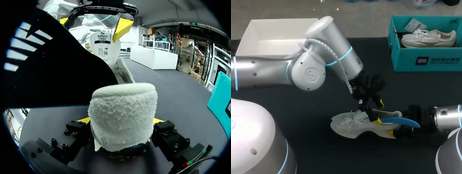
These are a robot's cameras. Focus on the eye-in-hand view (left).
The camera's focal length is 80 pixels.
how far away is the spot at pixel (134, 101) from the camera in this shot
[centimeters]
It's 4.9 cm away.
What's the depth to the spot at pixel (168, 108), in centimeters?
It's roughly 17.3 cm from the lens.
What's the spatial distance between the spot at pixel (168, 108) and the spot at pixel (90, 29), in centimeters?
roughly 160.7 cm
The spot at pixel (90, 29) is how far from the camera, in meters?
1.014 m, roughly.
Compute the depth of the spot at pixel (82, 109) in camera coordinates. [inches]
Looks like 6.7 in.
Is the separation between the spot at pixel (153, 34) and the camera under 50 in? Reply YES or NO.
NO
